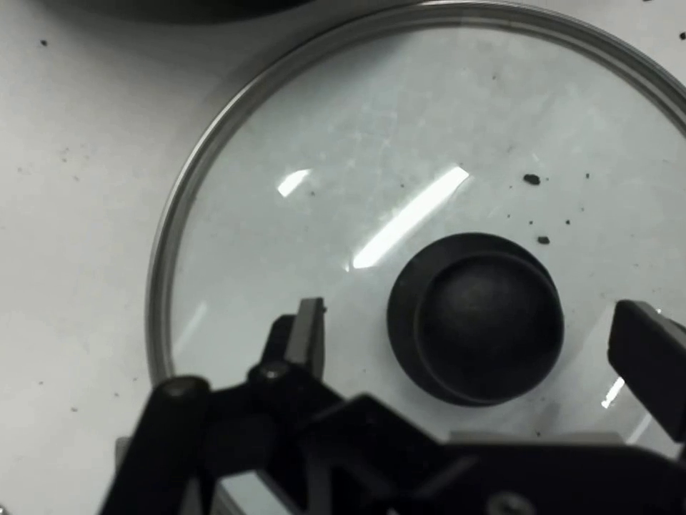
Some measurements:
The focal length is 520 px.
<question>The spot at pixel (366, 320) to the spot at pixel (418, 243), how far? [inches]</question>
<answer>Straight line: 1.5 in.</answer>
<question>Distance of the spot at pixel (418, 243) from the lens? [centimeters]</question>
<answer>About 21.8 cm from the camera.</answer>
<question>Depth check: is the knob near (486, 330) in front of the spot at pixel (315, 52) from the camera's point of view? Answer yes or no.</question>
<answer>Yes</answer>
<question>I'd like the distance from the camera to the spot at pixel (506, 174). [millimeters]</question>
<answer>Roughly 216 mm from the viewpoint.</answer>
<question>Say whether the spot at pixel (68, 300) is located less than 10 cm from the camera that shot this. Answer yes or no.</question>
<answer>No</answer>
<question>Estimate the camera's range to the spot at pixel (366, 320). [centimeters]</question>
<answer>Looks like 21.8 cm.</answer>
